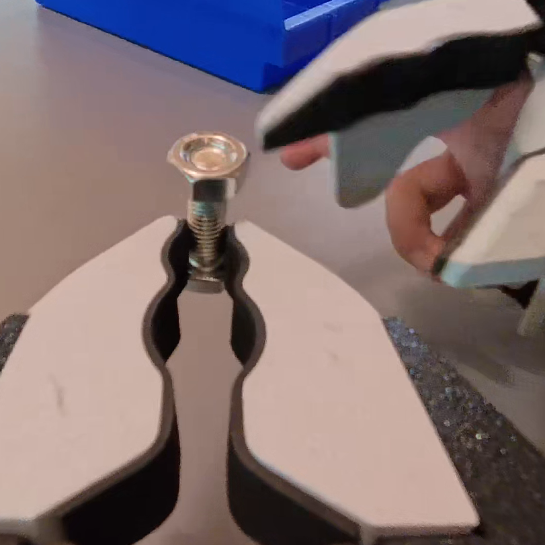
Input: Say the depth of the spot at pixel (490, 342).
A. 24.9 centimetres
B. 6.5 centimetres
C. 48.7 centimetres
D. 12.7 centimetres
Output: A
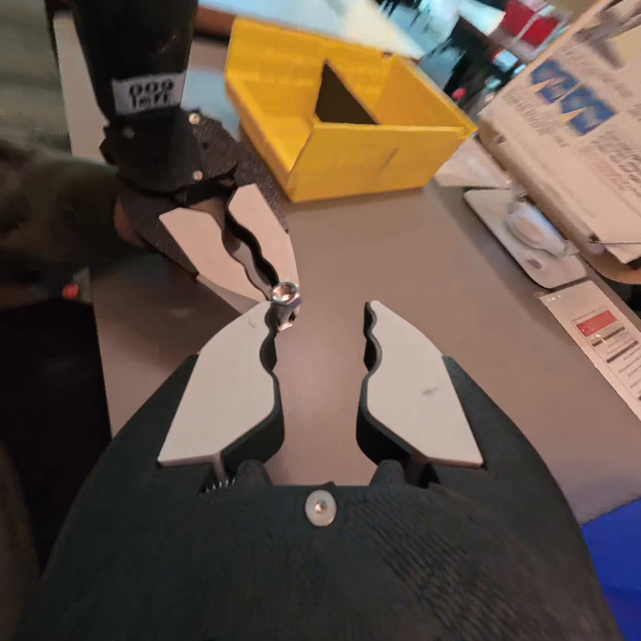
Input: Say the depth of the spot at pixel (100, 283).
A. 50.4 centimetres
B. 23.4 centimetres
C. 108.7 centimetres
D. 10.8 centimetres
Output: B
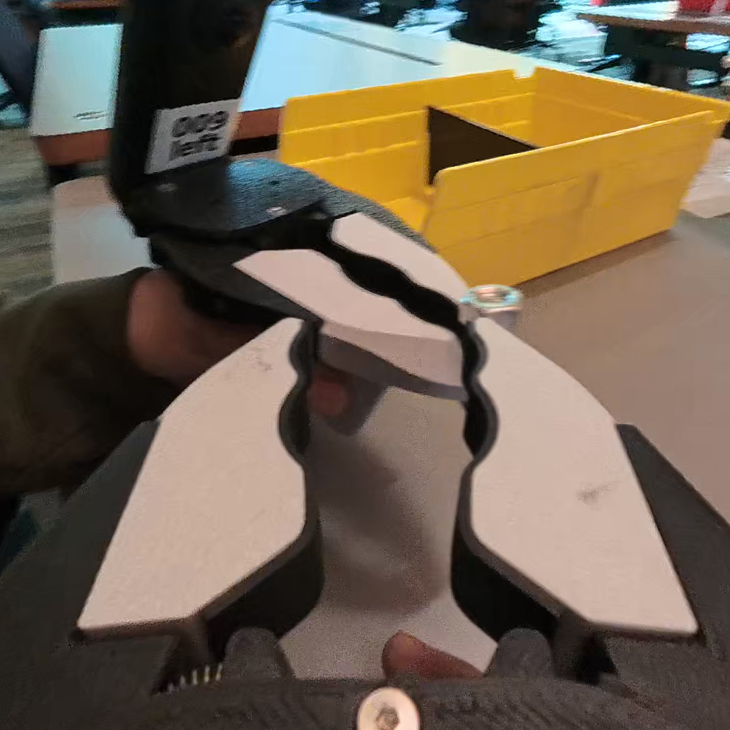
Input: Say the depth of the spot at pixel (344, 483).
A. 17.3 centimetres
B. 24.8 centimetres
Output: B
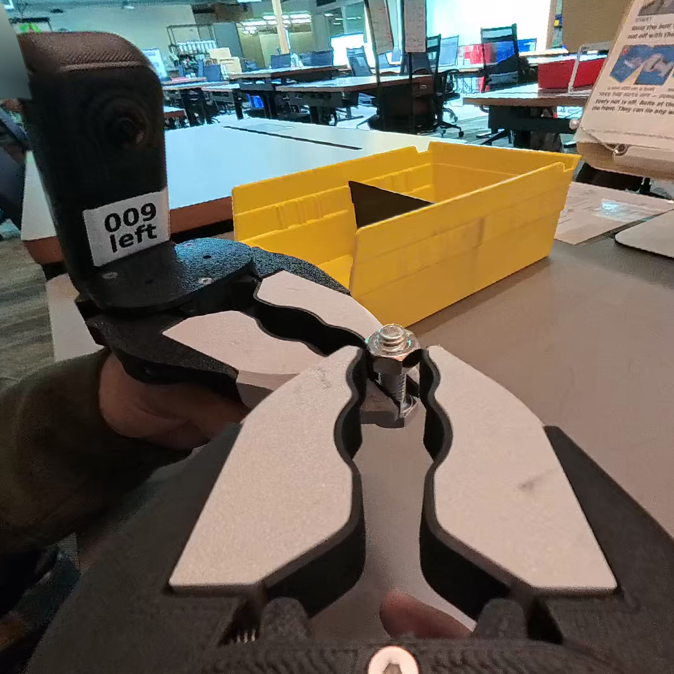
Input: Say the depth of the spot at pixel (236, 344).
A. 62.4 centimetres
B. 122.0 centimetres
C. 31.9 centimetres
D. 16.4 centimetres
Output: D
